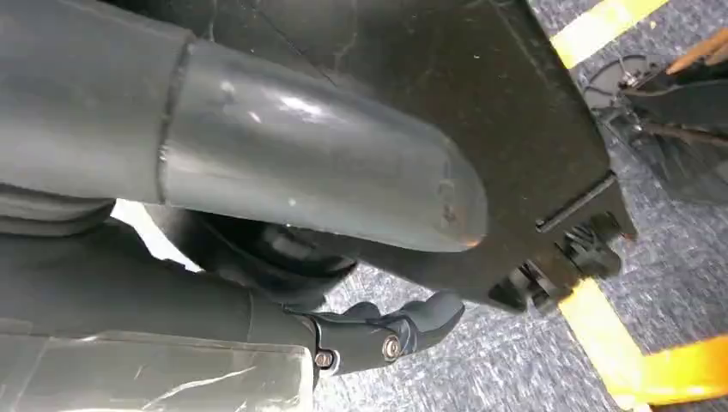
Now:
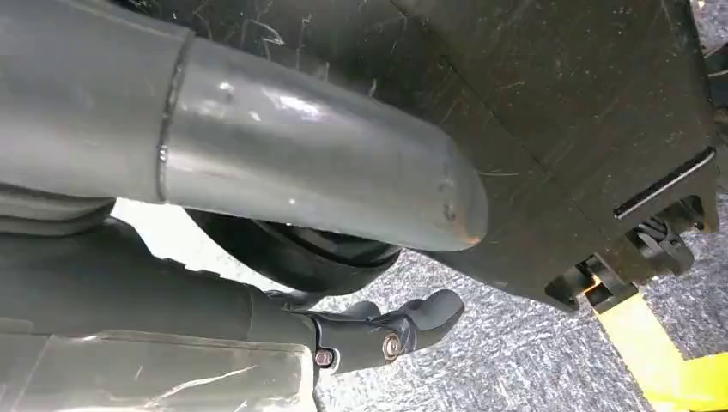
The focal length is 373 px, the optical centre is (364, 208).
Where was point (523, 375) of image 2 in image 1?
[498, 375]
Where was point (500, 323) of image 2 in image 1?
[476, 325]
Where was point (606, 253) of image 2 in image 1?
[538, 261]
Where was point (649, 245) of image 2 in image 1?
[580, 253]
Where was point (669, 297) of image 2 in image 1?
[629, 298]
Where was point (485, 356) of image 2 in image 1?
[462, 358]
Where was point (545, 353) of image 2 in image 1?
[518, 353]
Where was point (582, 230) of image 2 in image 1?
[510, 242]
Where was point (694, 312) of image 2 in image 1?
[651, 311]
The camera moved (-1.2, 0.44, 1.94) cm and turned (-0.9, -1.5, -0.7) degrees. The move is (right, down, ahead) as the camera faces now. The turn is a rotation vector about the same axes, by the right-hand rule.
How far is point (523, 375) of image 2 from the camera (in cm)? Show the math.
Match in image 1: (498, 375)
Lens distortion: small
Without the rotation = (498, 375) rotated by (0.9, 1.5, 0.7) degrees = (506, 371)
Parallax in x = 506 - 523 = -17 px
Pixels from centre = 506 - 364 = 142 px
Depth = (focal length × move right - pixels from centre × move ahead) / parallax = (373 × (-1.2) - 142 × 1.94) / (-17) = (-447.6 - 275.48) / (-17) = -723.08 / (-17) = 42.5 cm
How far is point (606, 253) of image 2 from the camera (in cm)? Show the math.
Match in image 1: (538, 261)
Lens distortion: small
Without the rotation = (538, 261) rotated by (0.9, 1.5, 0.7) degrees = (549, 258)
Parallax in x = 549 - 606 = -57 px
Pixels from centre = 549 - 364 = 185 px
Depth = (focal length × move right - pixels from centre × move ahead) / parallax = (373 × (-1.2) - 185 × 1.94) / (-57) = (-447.6 - 358.9) / (-57) = -806.5 / (-57) = 14.1 cm
